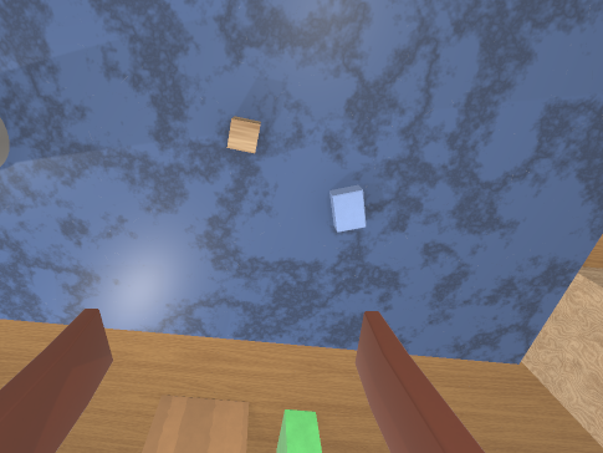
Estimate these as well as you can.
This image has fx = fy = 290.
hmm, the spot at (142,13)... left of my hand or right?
Left.
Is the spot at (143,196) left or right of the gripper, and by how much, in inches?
Left: 5.0 inches.
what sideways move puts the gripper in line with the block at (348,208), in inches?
Right: 4.0 inches.
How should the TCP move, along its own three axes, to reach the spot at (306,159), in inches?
Right: 2.2 inches / up: 0.3 inches / forward: 9.4 inches.
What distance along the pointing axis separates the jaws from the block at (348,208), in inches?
About 8.6 inches.
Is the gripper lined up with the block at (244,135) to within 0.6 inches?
No.
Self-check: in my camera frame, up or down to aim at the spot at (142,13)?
Up.
